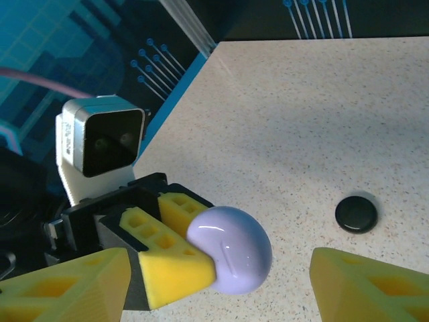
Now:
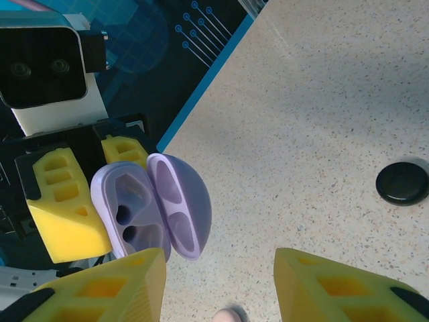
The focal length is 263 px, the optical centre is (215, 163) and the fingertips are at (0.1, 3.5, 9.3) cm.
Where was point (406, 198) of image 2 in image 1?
[360, 228]
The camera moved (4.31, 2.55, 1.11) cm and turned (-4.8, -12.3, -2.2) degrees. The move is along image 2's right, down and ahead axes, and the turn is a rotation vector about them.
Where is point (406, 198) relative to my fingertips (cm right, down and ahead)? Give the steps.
Same point in image 1: (360, 228)
Lens distortion: small
Corrected for the turn = (360, 228) rotated by (4.8, 12.3, 2.2) degrees = (438, 221)
Shift in x = 438 - 406 = 32 px
Pixels from centre = 438 - 215 = 223 px
Depth = (focal length * move right - pixels from centre * move ahead) / shift = (263 * 4.31 - 223 * 1.11) / 32 = (1133.53 - 247.53) / 32 = 886 / 32 = 27.7 cm
Right of the camera: about 20.4 cm
Down from the camera: about 3.7 cm
Offset = (right, down, depth) - fingertips = (20.4, 3.7, 27.7) - (0.1, 3.5, 9.3) = (20.3, 0.2, 18.4) cm
Between the fingers? no
